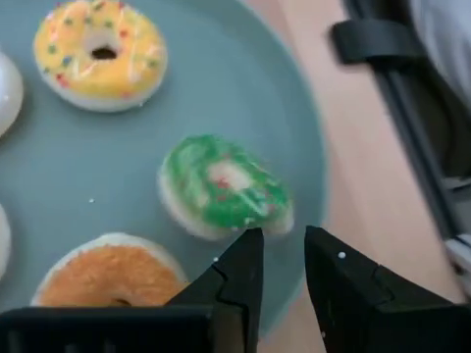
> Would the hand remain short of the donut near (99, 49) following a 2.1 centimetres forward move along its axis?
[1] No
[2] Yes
2
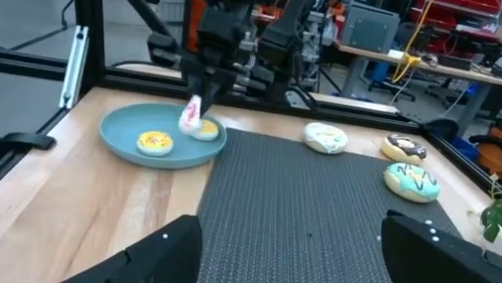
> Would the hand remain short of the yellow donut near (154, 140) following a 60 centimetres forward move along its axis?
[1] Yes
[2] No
2
